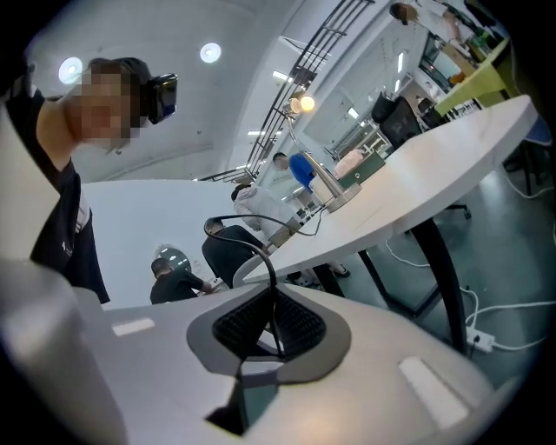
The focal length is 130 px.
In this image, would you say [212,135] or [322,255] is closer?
[322,255]

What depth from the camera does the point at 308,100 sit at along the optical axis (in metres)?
0.359

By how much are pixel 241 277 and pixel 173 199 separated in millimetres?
1966

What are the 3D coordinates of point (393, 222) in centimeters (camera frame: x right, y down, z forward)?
(10.6, 0.2, 9.5)

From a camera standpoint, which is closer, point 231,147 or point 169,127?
point 169,127

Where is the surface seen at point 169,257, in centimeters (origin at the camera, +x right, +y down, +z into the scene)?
(-140.9, 50.5, 142.1)

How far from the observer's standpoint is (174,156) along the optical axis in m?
4.390

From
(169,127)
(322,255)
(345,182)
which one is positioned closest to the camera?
(322,255)

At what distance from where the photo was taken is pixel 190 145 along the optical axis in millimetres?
4550

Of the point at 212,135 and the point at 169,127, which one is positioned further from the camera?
the point at 212,135

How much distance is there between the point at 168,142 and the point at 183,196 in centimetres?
403.2

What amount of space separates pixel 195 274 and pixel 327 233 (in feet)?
6.098

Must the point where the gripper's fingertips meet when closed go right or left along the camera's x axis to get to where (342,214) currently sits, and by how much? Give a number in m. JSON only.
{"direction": "right", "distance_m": 0.165}

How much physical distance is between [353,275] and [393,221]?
4.420ft

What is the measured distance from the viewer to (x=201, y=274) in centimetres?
154.8

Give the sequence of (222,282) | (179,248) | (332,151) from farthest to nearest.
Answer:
(332,151), (179,248), (222,282)

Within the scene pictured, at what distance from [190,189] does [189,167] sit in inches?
189.31

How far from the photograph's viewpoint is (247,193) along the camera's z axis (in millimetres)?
1176

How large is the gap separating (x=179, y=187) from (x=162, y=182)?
0.319 m

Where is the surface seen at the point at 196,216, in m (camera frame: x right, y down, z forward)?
(-1.275, -0.043, 1.916)

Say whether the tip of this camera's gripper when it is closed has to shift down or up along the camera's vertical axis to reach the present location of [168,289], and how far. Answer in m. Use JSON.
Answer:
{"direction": "down", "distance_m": 0.472}

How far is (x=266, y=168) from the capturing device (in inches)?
159.31

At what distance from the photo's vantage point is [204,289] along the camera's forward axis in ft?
3.257

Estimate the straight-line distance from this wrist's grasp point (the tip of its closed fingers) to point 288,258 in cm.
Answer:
18.5

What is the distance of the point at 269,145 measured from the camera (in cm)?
409.4

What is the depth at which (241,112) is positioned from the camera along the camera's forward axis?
12.522 feet

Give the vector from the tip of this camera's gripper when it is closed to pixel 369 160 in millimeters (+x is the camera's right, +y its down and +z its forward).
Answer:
(386, -294, 335)
